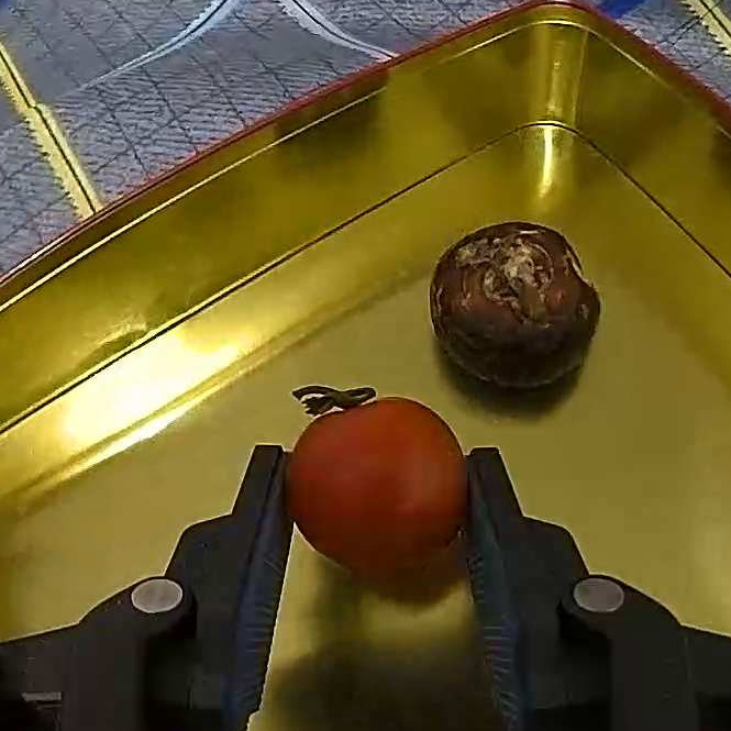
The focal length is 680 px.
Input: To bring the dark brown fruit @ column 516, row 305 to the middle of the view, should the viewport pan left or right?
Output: right
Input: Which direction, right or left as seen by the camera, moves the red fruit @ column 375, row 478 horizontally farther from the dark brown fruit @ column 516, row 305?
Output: left
